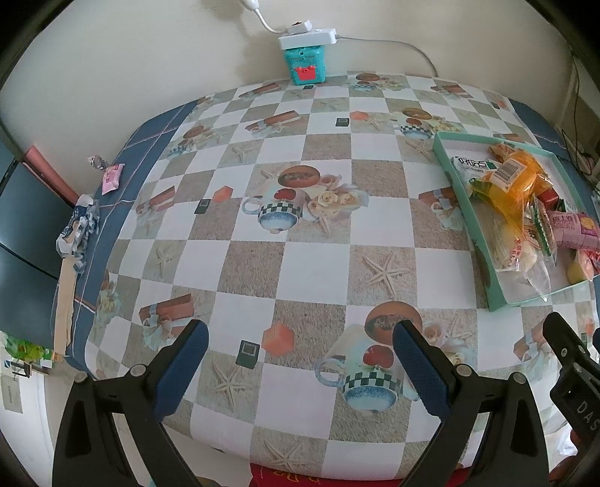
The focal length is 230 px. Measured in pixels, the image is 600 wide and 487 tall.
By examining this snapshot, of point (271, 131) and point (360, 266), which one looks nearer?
point (360, 266)

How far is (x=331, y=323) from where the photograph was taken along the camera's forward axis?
193mm

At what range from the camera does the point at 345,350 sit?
0.18m

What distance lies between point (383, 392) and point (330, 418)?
4.9 cm

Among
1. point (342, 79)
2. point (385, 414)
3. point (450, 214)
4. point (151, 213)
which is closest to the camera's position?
point (385, 414)

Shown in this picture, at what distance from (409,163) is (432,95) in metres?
0.24

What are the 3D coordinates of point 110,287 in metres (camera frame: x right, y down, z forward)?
(-0.292, 0.046, 0.268)

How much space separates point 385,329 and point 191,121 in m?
0.55

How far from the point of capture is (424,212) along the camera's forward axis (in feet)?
0.71

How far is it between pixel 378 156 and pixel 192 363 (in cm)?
29.0

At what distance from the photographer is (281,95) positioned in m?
0.38

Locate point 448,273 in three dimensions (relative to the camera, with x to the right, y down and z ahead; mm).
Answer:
(143, 16, 188)

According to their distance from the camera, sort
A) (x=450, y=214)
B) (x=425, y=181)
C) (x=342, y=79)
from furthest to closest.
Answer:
(x=342, y=79)
(x=425, y=181)
(x=450, y=214)

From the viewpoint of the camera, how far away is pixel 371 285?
0.656 ft

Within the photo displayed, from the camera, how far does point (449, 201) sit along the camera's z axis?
0.712ft

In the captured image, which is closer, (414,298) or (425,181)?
(414,298)

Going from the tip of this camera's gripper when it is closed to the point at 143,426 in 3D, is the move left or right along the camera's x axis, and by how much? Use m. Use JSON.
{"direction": "left", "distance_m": 0.043}

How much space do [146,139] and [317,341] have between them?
2.068 ft

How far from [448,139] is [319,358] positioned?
311 millimetres

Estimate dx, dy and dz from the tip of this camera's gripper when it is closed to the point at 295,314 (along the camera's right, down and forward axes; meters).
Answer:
(-0.003, 0.017, 0.072)

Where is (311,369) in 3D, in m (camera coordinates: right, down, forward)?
(0.010, 0.094, 0.179)

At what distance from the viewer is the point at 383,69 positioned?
367 mm

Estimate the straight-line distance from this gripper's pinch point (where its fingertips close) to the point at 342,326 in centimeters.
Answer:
7.5

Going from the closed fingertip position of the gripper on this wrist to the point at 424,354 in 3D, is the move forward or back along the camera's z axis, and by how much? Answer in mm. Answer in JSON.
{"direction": "back", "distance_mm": 55}

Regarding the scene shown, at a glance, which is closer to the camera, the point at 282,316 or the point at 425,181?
the point at 282,316

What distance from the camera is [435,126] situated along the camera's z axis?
0.890 feet

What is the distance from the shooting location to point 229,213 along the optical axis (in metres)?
0.27
